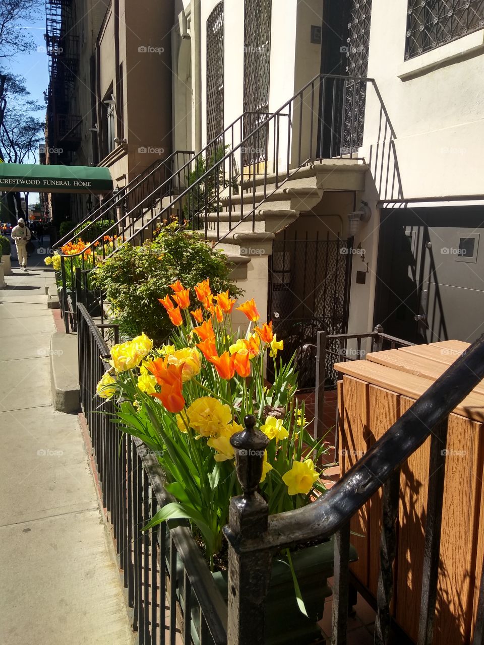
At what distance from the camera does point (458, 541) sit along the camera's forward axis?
5.00 feet

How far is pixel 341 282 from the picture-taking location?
675cm

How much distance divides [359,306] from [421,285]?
1.06 metres

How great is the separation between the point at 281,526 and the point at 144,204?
12447 mm

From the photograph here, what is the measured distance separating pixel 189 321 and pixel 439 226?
3497mm

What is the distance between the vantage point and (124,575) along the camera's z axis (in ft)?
7.65

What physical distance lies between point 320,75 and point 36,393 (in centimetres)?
495

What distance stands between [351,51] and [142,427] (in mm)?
6246

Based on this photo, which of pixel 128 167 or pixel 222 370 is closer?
pixel 222 370

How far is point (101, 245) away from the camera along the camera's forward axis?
9.76 meters

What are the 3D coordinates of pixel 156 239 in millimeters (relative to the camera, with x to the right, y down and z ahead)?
(-975, -940, 5422)

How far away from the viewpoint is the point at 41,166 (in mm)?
16766

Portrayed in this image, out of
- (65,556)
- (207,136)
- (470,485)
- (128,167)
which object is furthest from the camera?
(128,167)

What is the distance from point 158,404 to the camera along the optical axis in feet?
6.70

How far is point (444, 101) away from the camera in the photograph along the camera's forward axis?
464cm

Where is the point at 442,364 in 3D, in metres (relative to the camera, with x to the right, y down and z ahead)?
(0.86, 0.18, 2.04)

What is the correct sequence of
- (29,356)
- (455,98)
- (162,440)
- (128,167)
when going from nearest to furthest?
(162,440) < (455,98) < (29,356) < (128,167)

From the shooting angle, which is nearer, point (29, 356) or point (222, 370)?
point (222, 370)

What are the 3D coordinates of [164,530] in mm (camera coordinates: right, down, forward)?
(-236, 637, 1461)

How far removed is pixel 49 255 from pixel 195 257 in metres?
23.4

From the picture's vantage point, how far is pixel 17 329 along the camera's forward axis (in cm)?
838

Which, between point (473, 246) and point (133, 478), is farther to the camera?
point (473, 246)

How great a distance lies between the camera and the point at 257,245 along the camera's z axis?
19.0ft
